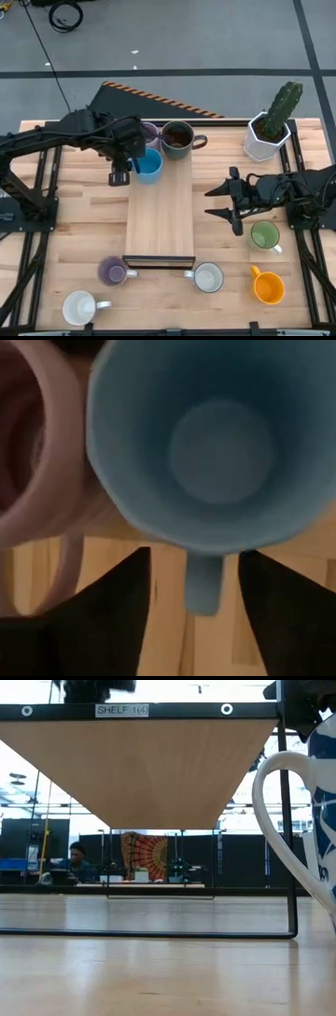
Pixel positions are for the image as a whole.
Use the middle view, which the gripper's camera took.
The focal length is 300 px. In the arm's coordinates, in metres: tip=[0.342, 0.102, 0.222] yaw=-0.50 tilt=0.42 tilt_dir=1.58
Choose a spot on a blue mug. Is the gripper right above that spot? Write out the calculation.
Blue mug: at (227, 443)
Where the gripper would land: (217, 543)
Offset right in the image ≈ 0.008 m
Offset up in the image ≈ 0.051 m
Image right, in the arm's axes = (cos(yaw), sin(yaw)) = (cos(-0.50), sin(-0.50)) = (0.878, -0.479)
Image up, in the arm's axes = (-sin(yaw), cos(yaw)) = (0.479, 0.878)
Move = offset right · image right + offset up · image up = 0.008 · (0.878, -0.479) + 0.051 · (0.479, 0.878) = (0.031, 0.041) m
Target = tip + move = (0.342, 0.102) + (0.031, 0.041) = (0.373, 0.143) m
Distance to move = √(0.031² + 0.041²) = 0.051 m
Lined up (within 0.02 m)? 0.051 ≥ 0.02, so no
